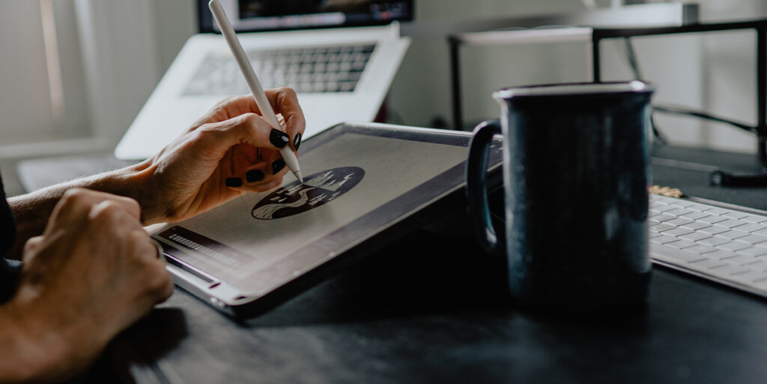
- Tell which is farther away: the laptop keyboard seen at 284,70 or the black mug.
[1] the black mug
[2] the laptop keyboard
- [2]
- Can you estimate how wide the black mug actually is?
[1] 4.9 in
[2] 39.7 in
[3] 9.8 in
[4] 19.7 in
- [1]
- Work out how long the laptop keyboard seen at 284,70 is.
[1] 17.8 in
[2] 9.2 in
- [2]
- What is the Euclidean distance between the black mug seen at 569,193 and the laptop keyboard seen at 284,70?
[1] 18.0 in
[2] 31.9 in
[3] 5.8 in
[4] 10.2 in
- [2]
